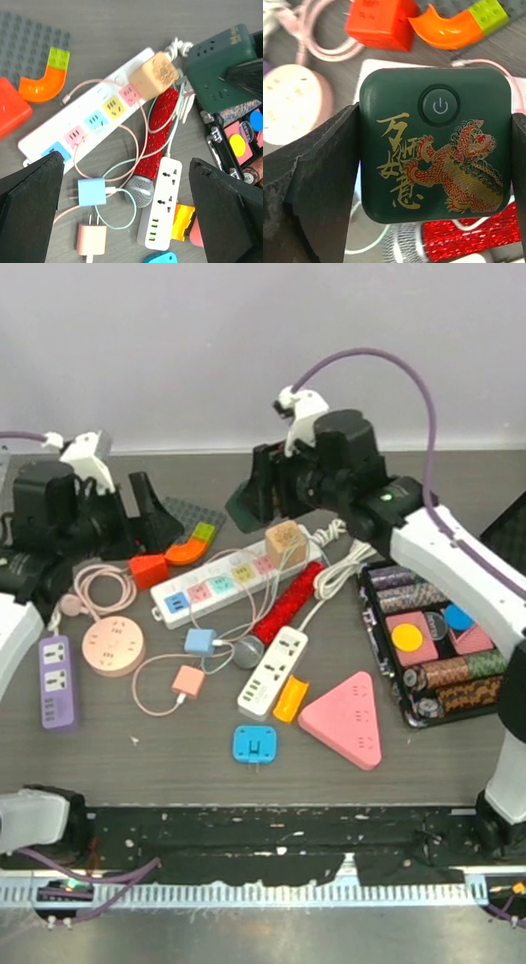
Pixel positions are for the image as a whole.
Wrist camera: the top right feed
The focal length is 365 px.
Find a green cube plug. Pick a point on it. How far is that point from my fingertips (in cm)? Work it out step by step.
Where the fingertips would meet: at (435, 119), depth ≈ 14.9 cm
Green cube plug: at (435, 144), depth ≈ 13.0 cm
Ahead = object depth − fingertip depth = 13.0 − 14.9 = -1.9 cm
Right of the fingertips ≈ 0.0 cm
Down from the fingertips ≈ 0.7 cm
Distance = √(ahead² + right² + down²) = √((-1.9)² + 0.0² + 0.7²) = 2.0 cm
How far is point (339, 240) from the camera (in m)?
0.12
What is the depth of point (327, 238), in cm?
10.3
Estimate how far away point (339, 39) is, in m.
0.48
